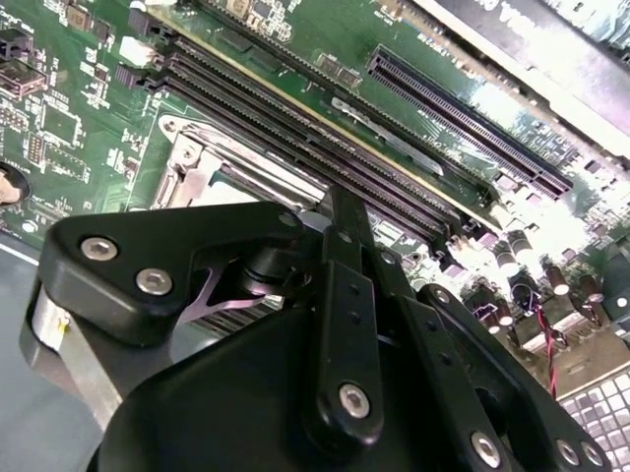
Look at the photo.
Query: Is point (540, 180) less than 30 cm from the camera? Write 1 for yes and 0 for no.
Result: 1
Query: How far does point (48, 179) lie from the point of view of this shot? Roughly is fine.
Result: 20 cm.
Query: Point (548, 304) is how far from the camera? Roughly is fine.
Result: 19 cm.
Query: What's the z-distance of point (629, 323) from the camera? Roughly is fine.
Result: 16 cm.
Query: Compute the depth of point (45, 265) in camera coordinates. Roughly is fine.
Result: 7 cm.
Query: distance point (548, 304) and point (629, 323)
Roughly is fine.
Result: 3 cm.
